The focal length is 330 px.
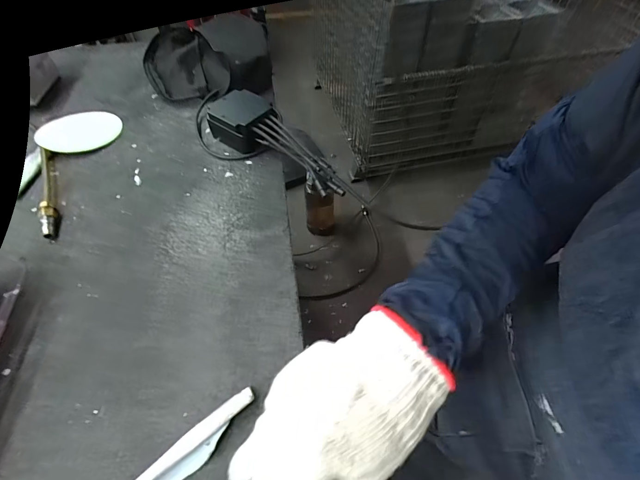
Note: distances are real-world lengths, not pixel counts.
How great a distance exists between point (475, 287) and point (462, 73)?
122.7cm

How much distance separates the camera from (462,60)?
1.204 meters

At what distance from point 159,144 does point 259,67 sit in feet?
0.692

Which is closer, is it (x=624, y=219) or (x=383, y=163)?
(x=624, y=219)

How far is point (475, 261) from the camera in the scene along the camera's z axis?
0.856ft

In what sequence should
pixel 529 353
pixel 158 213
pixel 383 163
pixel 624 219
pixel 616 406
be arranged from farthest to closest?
pixel 383 163 → pixel 158 213 → pixel 529 353 → pixel 624 219 → pixel 616 406

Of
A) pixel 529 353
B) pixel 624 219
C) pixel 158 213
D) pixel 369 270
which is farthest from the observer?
pixel 369 270

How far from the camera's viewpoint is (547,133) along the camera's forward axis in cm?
25.5

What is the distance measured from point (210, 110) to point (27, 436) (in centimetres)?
41.1

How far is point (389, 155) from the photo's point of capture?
142.7 centimetres

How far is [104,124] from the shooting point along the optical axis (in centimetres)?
53.7

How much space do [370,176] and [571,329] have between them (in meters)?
1.308

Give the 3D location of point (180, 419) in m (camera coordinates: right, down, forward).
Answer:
(-0.118, 0.153, 0.280)

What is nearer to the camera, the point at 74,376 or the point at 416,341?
the point at 416,341

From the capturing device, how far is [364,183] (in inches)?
58.94

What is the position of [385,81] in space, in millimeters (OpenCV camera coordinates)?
(236, -568, 1180)

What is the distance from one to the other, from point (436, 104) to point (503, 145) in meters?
0.468

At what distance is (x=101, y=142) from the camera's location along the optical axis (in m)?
0.506

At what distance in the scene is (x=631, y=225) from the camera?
189mm

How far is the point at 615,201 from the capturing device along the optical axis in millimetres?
212

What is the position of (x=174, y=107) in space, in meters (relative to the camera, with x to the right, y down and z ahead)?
(-0.247, -0.226, 0.560)

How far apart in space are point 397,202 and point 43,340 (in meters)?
1.385

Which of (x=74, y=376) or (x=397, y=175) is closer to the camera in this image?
(x=74, y=376)
